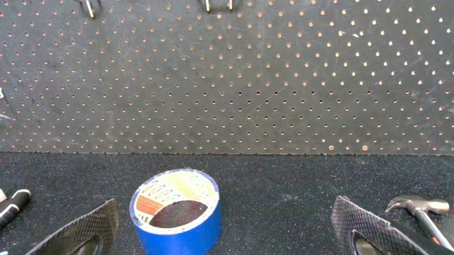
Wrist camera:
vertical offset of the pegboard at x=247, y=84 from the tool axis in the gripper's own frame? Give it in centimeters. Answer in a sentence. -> The gripper should go 2.5 cm down.
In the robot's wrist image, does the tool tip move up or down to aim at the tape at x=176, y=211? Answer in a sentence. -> Camera frame says down.
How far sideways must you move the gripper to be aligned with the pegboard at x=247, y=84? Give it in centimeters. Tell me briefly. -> Probably 2.6 cm right.
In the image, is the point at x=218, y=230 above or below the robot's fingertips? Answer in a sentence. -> The point at x=218, y=230 appears below the robot's fingertips in the image.
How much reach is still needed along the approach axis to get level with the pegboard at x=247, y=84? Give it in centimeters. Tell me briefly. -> Around 24.4 cm forward.
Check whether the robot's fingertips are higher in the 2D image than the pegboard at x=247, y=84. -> No.
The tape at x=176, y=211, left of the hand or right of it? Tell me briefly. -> From what I can see, left.
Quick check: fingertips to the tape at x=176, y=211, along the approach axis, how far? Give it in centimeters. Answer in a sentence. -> That'd be 12.9 cm.
